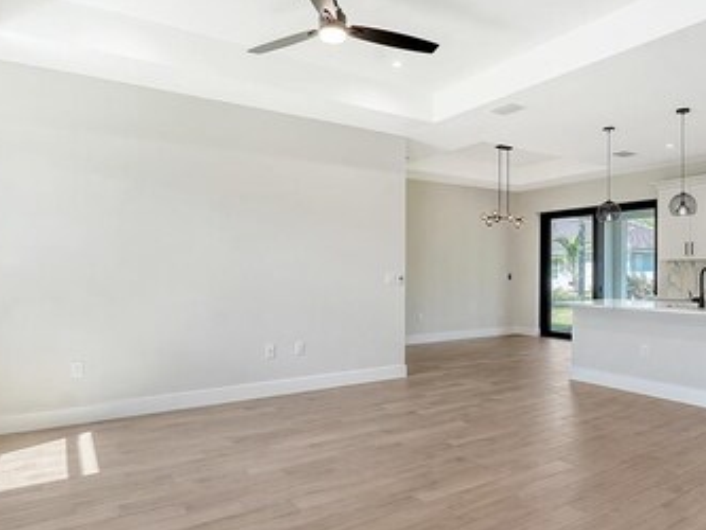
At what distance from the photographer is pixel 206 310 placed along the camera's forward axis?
5.00m

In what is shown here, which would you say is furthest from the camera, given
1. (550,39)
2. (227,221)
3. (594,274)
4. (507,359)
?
(594,274)

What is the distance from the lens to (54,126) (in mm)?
4434

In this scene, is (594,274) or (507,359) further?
(594,274)

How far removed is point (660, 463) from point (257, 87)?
14.0ft

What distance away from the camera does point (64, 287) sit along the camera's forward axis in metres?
4.45

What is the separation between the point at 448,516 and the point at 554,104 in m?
3.79

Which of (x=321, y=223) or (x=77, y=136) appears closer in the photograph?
(x=77, y=136)

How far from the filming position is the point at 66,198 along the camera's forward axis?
4462 mm

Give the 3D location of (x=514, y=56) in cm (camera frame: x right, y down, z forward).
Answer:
(143, -182, 438)

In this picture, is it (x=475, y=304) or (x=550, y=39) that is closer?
(x=550, y=39)

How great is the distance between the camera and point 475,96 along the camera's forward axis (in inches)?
192

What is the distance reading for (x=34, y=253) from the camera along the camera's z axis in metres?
4.36

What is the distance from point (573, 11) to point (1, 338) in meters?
4.90

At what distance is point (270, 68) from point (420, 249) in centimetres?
471

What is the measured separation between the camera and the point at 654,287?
7.63m

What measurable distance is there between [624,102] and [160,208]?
4.34 metres

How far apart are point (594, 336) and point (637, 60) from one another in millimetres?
3060

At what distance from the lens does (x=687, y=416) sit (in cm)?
413

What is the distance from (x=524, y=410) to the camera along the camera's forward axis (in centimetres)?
449

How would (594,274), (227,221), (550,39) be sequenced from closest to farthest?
(550,39) → (227,221) → (594,274)

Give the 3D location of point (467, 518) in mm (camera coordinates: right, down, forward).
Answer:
(599, 1290, 2565)

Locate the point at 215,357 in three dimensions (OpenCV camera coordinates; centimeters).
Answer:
(-125, 87, 503)
